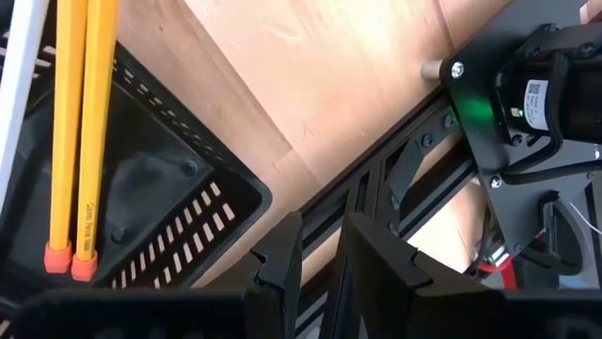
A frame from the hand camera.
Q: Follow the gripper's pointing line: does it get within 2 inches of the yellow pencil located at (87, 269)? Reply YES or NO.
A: NO.
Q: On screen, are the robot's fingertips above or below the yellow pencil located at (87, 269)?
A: In the photo, the robot's fingertips are above the yellow pencil located at (87, 269).
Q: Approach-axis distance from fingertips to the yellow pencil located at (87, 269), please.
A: 1.3 inches more.
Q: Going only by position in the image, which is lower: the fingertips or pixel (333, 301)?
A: In the image, pixel (333, 301) appears lower than the fingertips.
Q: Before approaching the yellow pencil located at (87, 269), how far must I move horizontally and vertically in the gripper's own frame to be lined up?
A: Shift 4.7 inches left and 1.8 inches down.
